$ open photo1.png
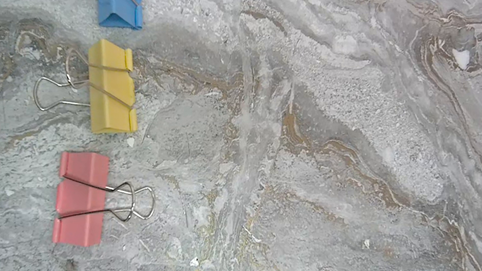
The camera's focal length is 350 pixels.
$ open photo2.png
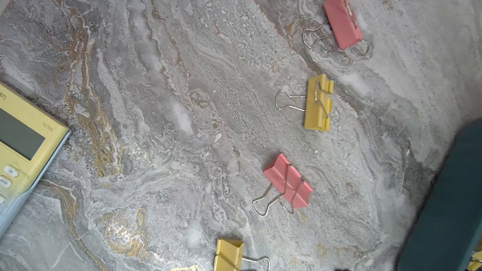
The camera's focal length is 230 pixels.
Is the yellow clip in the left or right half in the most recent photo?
right
